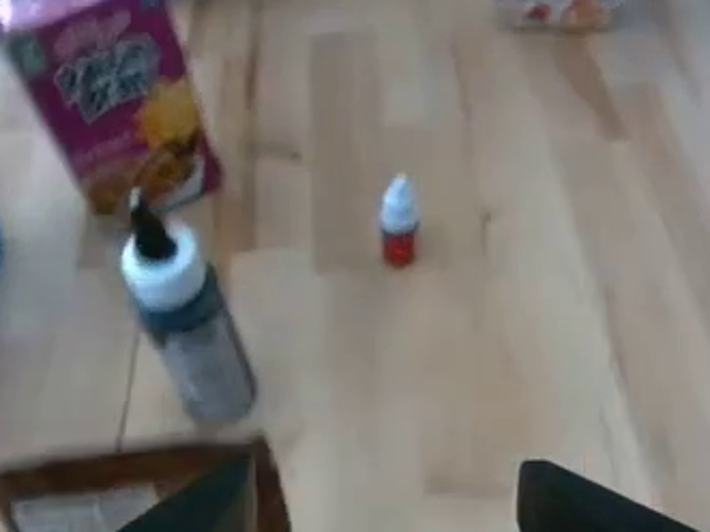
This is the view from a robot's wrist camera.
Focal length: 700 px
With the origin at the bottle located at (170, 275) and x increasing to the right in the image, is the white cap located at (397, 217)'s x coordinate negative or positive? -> Positive.
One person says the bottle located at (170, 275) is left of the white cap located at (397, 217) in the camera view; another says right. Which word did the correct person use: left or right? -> Left.
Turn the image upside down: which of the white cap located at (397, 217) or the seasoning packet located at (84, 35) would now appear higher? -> The white cap.
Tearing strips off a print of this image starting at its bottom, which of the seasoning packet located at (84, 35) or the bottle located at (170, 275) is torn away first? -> The bottle.
